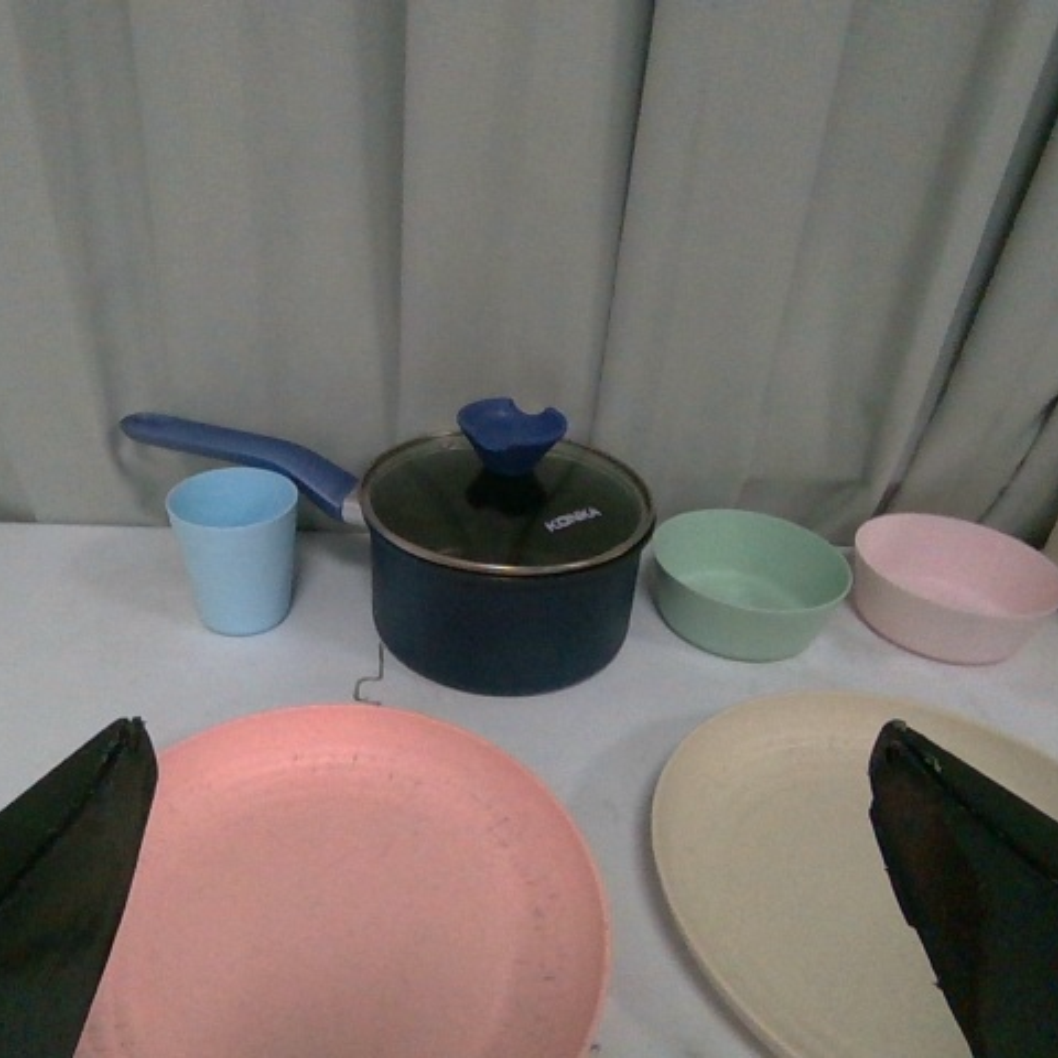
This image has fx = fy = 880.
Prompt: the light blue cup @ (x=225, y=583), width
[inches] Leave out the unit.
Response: 2.6

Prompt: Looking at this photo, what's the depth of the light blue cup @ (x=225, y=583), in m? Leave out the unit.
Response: 0.518

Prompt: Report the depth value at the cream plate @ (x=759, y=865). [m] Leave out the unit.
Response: 0.397

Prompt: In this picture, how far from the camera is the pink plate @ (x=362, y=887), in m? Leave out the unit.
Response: 0.384

